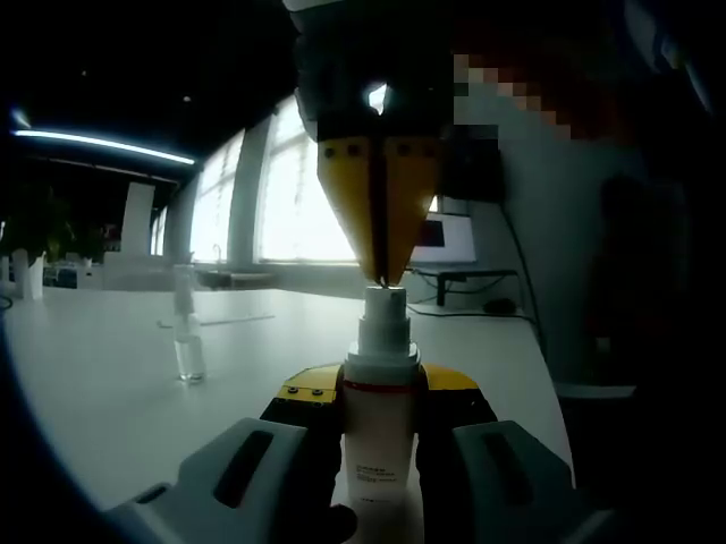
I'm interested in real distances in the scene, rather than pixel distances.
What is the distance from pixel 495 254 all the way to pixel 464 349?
0.752 metres

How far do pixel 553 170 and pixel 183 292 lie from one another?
4.070 ft

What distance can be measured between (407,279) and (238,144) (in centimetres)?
301.7

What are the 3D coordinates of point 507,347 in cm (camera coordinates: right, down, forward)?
(22.5, 13.8, 33.2)

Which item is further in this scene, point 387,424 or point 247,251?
point 247,251

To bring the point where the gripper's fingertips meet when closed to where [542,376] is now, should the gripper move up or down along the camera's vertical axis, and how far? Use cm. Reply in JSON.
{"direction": "down", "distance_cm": 8.4}

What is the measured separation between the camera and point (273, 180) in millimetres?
2141

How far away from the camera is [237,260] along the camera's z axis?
2359 mm

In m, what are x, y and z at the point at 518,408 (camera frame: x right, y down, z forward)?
(0.132, 0.129, 0.155)

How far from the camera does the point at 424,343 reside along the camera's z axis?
38.7 centimetres

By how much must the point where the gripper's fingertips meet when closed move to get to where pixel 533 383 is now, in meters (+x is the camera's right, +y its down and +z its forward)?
(0.182, 0.082, 0.071)

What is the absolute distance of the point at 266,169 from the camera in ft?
7.298

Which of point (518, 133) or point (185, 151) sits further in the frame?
point (185, 151)

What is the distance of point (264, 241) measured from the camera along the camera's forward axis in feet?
7.041

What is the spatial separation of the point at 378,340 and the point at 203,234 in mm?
3840

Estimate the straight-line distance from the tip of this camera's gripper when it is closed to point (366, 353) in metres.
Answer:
0.044

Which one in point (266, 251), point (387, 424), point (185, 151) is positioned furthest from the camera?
point (185, 151)

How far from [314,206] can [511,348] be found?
1723 millimetres

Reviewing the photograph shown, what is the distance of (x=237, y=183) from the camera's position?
2.530 meters

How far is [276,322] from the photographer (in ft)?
1.682

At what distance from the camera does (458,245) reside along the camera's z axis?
97.2 cm

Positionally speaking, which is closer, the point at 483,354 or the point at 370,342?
the point at 370,342

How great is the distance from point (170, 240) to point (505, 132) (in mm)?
5467

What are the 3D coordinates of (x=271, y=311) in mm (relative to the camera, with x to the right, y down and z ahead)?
(-277, 137, 635)

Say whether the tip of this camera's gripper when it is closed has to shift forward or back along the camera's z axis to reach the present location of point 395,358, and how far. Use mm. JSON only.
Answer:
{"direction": "back", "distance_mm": 42}

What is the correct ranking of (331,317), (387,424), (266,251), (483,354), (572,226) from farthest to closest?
(266,251), (572,226), (331,317), (483,354), (387,424)

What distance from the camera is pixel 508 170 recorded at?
36.10 inches
